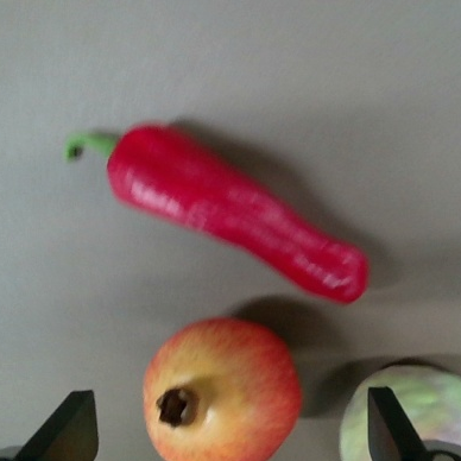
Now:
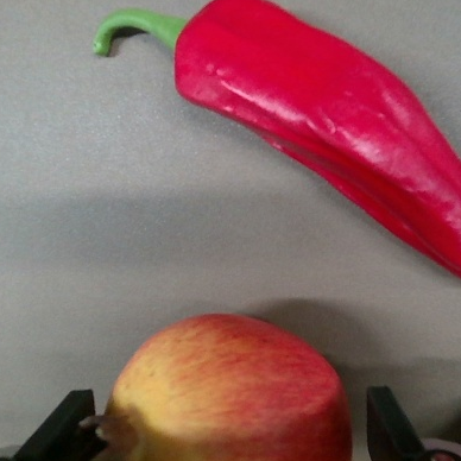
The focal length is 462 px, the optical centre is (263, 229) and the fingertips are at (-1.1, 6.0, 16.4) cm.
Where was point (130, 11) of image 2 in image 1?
[80, 134]
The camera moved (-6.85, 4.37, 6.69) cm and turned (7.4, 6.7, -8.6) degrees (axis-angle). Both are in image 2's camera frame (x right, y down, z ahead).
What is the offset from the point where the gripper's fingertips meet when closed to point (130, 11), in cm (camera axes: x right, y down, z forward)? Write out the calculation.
Match in image 1: (80, 134)
Lens distortion: small
Without the rotation = (80, 134) rotated by (-7.4, -6.7, 8.6) degrees = (32, 160)
Parallax in y = 160 - 11 = 149 px
Pixels from centre = 160 - 229 = -69 px
Depth = (focal length * move down - pixels from centre * move ahead) / parallax = (462 * 4.37 - (-69) * 6.69) / 149 = (2018.94 - (-461.61)) / 149 = 2480.55 / 149 = 16.6 cm
Right of the camera: about -4.8 cm
Down from the camera: about -8.0 cm
Offset = (right, down, depth) - fingertips = (-4.8, -8.0, 16.6) - (-1.1, 6.0, 16.4) = (-3.7, -14.0, 0.2) cm
Between the fingers? no
